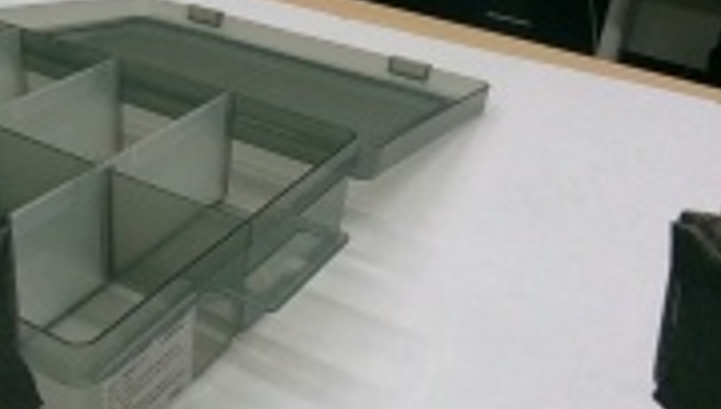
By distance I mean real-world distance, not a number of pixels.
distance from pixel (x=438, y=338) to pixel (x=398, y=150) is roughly 8.8 cm
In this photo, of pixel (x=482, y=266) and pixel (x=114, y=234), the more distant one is pixel (x=482, y=266).
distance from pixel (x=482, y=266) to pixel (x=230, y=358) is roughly 9.7 cm
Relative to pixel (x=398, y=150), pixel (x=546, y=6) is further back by 145.0 cm.
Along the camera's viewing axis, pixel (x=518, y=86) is 43.5 cm out.
